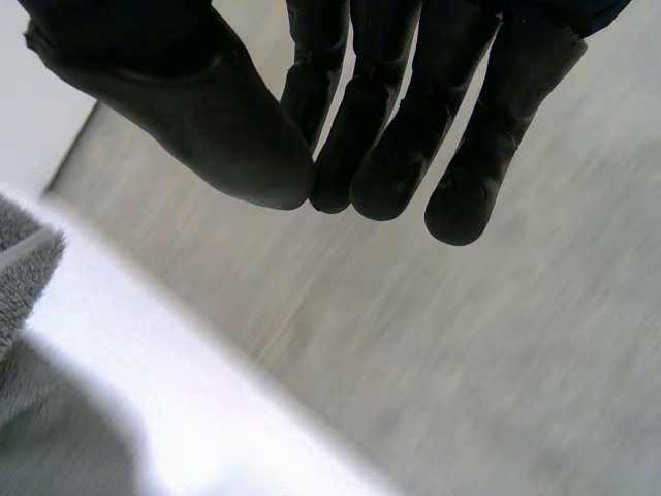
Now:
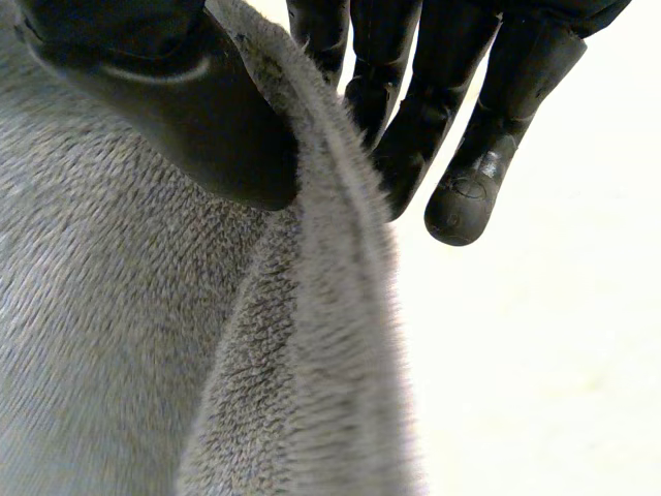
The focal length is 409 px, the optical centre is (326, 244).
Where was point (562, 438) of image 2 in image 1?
out of view
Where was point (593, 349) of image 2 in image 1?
out of view
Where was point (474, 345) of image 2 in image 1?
[567, 339]
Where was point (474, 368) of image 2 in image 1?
[577, 367]
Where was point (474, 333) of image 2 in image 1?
[561, 324]
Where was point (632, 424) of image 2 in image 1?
out of view
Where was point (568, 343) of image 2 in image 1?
out of view
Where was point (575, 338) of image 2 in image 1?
out of view
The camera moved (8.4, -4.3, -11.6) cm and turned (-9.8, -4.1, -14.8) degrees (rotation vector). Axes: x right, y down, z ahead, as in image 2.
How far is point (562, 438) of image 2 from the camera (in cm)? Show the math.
Same point in image 1: out of view, so can't triangulate
Depth by eye ~ 57.7 cm
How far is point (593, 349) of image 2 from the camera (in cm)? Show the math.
Same point in image 1: out of view, so can't triangulate
Depth by eye ~ 57.0 cm
